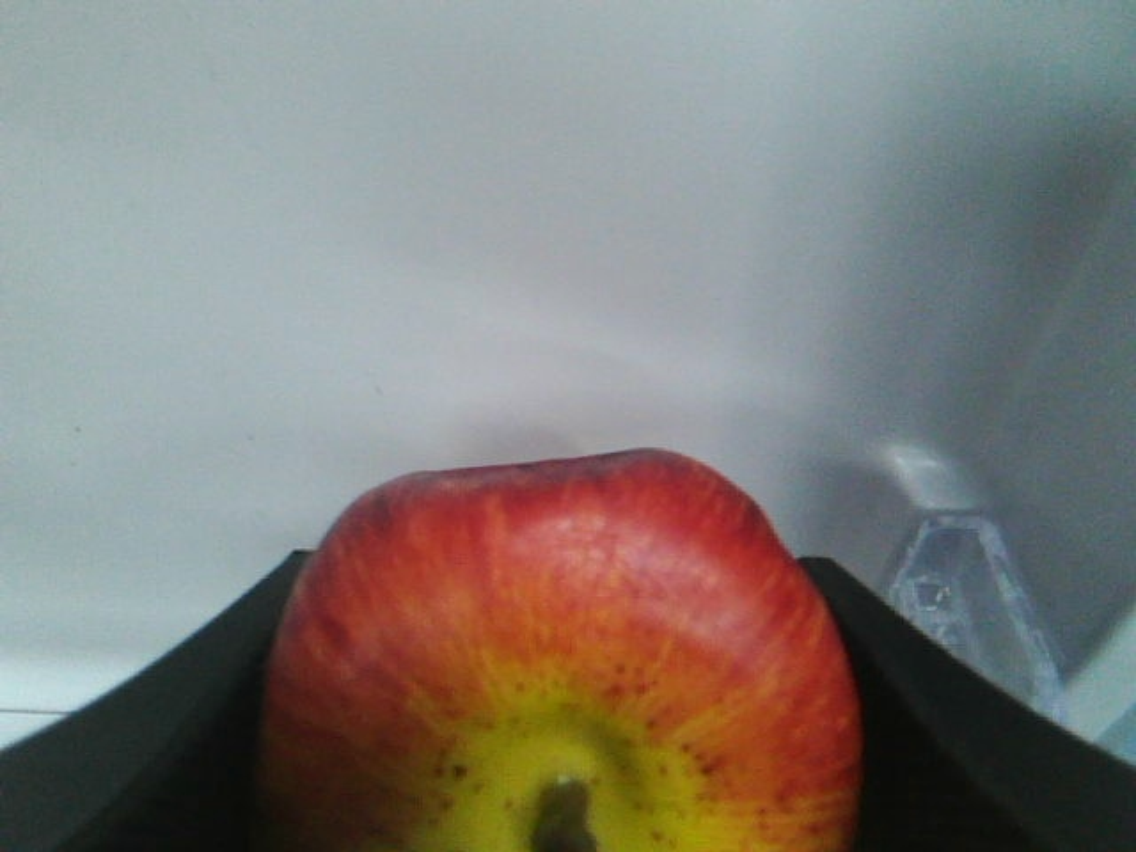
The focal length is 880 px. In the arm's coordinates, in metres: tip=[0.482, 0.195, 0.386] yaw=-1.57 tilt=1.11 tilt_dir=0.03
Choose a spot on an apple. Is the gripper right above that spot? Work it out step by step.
Apple: pixel (560, 657)
Going straight down, the gripper lands at: (566, 614)
Gap right in the picture ≈ 0.000 m
Gap up in the picture ≈ -0.021 m
Picture right, in the arm's axes = (cos(yaw), sin(yaw)) = (cos(-1.57), sin(-1.57)) = (0.001, -1.000)
Picture up, in the arm's axes = (-sin(yaw), cos(yaw)) = (1.000, 0.001)
Move = gap right * picture right + gap up * picture up = 0.000 * (0.001, -1.000) + (-0.021) * (1.000, 0.001) = (-0.021, 0.000) m
New position = tip + move = (0.482, 0.195) + (-0.021, 0.000) = (0.461, 0.195) m
Distance to move = sqrt((-0.021)^2 + 0.000^2) = 0.021 m
Lined up (within 0.02 m)? 0.021 >= 0.02, so no
